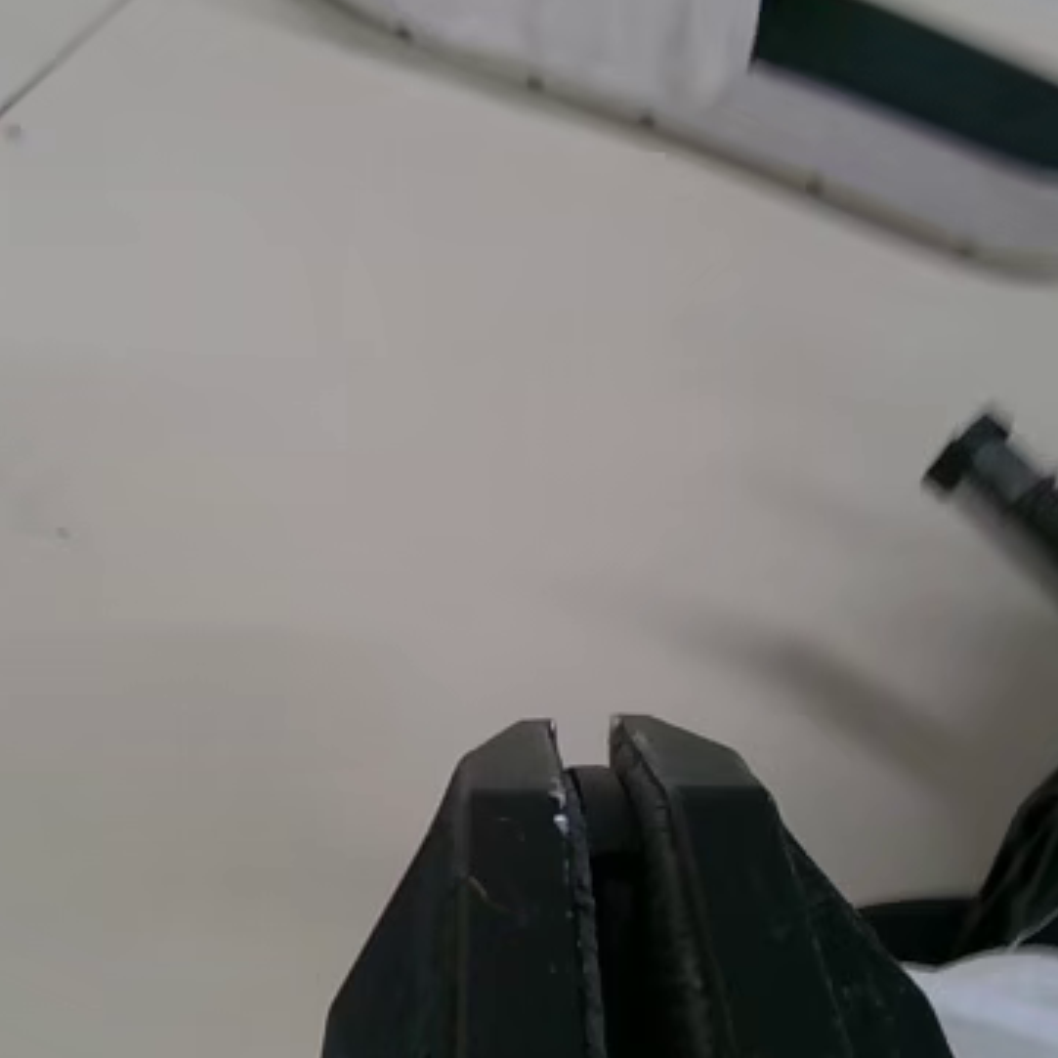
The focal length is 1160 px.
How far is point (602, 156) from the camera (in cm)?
29.9
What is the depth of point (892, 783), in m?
0.183
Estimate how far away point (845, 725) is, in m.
0.189
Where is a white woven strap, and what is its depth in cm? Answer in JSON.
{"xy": [643, 36], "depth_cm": 29.5}
